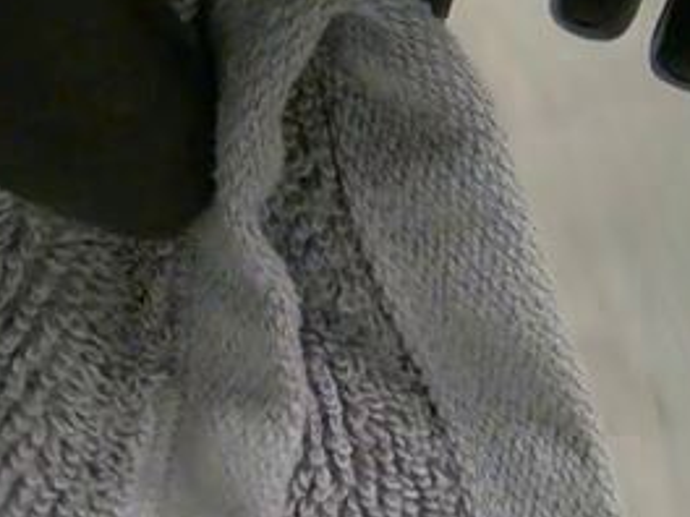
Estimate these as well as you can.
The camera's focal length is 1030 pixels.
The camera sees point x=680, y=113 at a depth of 63cm.
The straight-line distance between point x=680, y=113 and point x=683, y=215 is 6cm.
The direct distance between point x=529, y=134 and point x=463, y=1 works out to 11cm.
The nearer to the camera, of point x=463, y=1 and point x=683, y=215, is point x=683, y=215.
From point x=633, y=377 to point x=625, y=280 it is 6cm.
